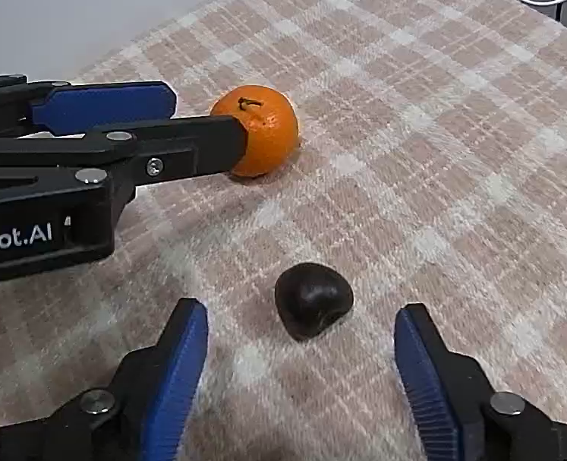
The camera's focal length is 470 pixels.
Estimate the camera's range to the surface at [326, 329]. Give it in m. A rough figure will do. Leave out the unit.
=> 0.16
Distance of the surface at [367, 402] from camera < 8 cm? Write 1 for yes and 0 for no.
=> 0
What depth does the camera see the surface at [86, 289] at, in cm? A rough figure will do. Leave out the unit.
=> 18
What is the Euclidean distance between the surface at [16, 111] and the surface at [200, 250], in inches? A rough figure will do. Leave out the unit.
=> 3
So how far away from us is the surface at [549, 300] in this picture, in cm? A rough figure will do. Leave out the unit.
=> 14
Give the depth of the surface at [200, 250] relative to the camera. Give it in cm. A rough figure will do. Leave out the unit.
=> 18
